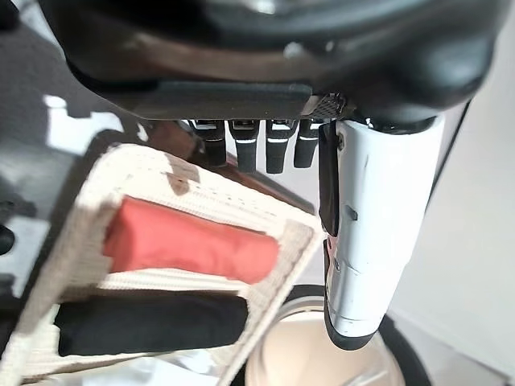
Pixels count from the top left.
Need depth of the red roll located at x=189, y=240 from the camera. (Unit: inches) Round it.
roughly 12 in
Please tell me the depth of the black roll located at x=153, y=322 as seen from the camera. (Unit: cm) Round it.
roughly 30 cm
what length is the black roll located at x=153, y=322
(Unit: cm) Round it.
roughly 23 cm
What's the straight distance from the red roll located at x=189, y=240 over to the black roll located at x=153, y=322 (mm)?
roughly 105 mm
